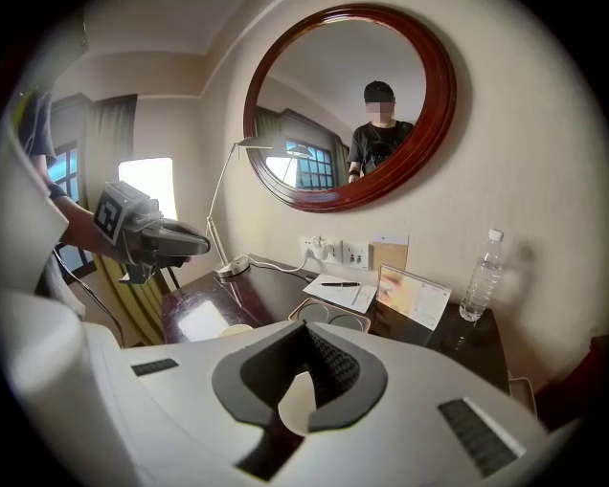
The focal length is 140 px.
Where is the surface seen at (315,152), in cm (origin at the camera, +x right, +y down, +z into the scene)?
(3.4, -28.9, 41.5)

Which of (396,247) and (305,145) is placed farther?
(305,145)

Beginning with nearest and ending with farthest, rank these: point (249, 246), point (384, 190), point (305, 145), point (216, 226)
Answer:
point (384, 190) → point (305, 145) → point (249, 246) → point (216, 226)

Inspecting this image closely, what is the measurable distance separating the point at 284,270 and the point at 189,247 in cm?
45.6

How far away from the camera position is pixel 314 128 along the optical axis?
388mm

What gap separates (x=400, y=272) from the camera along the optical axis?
0.29m

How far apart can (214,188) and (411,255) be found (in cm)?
127.3

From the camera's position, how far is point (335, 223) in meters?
0.46

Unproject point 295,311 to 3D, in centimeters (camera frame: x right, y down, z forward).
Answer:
(-2.4, 18.0, 36.1)

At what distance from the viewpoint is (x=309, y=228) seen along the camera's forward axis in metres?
0.54

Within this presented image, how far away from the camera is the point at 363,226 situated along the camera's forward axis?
404mm

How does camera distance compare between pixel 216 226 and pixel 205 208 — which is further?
pixel 216 226

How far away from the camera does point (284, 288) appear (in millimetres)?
500

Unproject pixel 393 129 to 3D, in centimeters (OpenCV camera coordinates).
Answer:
(20.9, -27.3, 25.9)

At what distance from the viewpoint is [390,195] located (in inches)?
13.00

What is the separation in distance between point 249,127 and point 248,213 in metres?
0.45

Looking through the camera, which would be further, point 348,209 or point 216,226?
point 216,226

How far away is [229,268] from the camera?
25.56 inches

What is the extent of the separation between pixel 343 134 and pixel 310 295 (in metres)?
0.49

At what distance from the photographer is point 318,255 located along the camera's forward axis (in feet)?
1.55

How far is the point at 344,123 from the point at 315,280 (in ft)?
1.67

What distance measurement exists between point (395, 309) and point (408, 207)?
0.864ft

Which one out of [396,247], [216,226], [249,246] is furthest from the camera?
[216,226]
